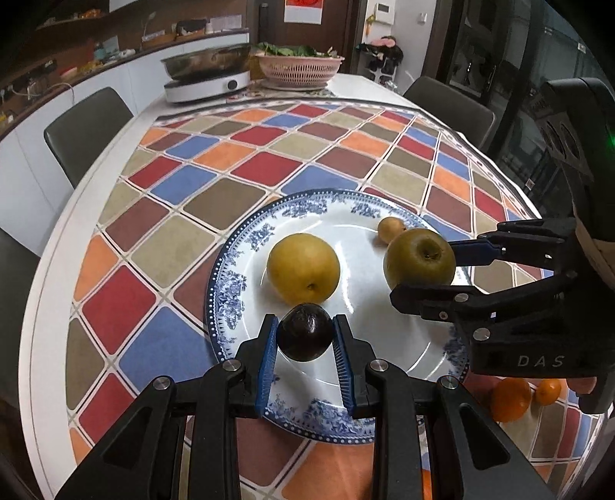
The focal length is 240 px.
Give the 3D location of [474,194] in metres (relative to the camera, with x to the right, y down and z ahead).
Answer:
(0.267, -0.106, 0.292)

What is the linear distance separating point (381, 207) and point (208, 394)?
21.7 centimetres

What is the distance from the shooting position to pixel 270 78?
0.49 metres

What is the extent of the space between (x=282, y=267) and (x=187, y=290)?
88 millimetres

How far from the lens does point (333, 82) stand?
63.9 centimetres

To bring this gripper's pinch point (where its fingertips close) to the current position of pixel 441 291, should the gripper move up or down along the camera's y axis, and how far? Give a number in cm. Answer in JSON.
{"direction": "up", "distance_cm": 2.0}

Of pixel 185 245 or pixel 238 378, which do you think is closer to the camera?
pixel 238 378

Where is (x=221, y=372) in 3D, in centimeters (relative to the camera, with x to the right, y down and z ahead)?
(-3.0, 3.9, 7.4)

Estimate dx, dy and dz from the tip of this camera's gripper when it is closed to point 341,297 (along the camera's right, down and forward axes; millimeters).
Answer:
(27, -8, 44)

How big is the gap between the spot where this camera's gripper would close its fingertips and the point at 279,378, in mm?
40

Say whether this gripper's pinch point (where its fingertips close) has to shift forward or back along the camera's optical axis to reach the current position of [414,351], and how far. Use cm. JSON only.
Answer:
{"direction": "forward", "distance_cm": 2.1}

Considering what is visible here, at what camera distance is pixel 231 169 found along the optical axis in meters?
0.27

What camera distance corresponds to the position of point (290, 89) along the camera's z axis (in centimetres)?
50.6

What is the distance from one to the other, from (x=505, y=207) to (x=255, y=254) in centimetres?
41.0

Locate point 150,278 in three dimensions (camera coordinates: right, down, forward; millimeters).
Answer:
(-135, 15, 175)

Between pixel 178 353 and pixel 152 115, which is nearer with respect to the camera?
pixel 178 353

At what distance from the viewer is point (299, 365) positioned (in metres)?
0.14

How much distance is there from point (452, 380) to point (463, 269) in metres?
0.15

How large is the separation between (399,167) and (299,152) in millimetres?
145

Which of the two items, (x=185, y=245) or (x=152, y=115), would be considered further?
(x=152, y=115)

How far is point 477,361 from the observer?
6.4cm

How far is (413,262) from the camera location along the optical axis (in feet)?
0.41

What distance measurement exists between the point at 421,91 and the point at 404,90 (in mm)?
1238

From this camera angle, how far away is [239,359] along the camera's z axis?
3.39 inches

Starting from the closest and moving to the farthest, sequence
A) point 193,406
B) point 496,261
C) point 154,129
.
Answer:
1. point 193,406
2. point 496,261
3. point 154,129

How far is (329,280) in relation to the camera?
149mm

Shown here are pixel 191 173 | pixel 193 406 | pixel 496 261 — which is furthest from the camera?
pixel 191 173
